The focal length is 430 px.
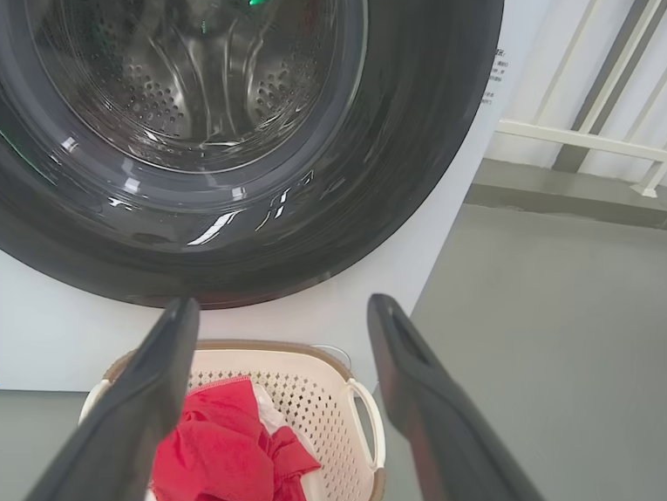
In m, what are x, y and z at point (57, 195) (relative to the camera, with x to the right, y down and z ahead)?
(-0.245, -0.049, 0.348)

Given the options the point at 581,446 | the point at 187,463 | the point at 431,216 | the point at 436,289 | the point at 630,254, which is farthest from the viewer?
the point at 630,254

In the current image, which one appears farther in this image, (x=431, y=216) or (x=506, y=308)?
(x=506, y=308)

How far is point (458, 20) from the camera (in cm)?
31.4

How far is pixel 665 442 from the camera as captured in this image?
72.6cm

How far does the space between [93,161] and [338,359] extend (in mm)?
379

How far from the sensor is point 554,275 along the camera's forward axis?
1092 mm

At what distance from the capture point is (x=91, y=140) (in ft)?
1.238

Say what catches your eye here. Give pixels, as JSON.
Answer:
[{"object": "basket", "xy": [356, 398]}, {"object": "steel drum", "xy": [186, 83]}]

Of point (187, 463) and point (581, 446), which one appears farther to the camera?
point (581, 446)

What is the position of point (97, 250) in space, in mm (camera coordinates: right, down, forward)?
(-219, 0, 371)

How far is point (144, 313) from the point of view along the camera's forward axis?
1.515 feet

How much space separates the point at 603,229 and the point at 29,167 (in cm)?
152.7

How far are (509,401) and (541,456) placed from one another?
94 millimetres

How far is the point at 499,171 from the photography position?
1481 mm

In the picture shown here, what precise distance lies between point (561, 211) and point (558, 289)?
51.3cm

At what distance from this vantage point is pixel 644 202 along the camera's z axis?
150.3 centimetres

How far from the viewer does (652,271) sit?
4.026 ft
